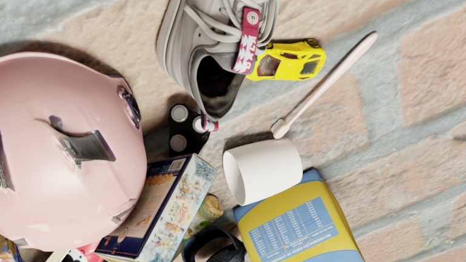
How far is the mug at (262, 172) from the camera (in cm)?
79.7
